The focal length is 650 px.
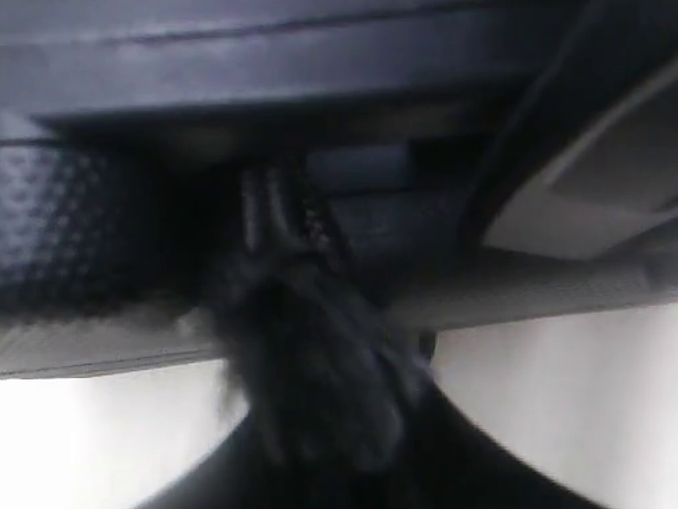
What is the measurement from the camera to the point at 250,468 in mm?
72

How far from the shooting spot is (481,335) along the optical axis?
0.284 meters

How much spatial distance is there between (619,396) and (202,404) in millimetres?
173

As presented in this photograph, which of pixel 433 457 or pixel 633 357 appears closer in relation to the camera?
pixel 433 457

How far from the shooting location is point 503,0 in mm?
73

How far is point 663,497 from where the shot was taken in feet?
0.861

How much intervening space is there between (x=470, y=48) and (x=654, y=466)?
0.247 meters

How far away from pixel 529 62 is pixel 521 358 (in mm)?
225

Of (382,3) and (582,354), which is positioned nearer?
(382,3)

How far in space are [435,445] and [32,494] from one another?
0.245 meters

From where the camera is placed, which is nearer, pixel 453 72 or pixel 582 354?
pixel 453 72

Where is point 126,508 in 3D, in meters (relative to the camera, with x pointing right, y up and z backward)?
(-0.084, -0.100, -0.266)

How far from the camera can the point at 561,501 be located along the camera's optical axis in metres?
0.063

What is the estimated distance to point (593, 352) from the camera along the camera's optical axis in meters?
0.281

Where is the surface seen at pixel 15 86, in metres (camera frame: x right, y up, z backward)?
(-0.034, 0.018, -0.070)

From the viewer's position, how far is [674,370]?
0.911ft

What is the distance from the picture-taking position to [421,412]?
8.5 centimetres

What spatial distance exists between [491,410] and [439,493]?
0.720 feet

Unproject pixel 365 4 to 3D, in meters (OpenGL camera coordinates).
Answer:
(0.003, 0.028, -0.073)

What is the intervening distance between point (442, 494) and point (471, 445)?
0.045 ft

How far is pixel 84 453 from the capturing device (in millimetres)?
273
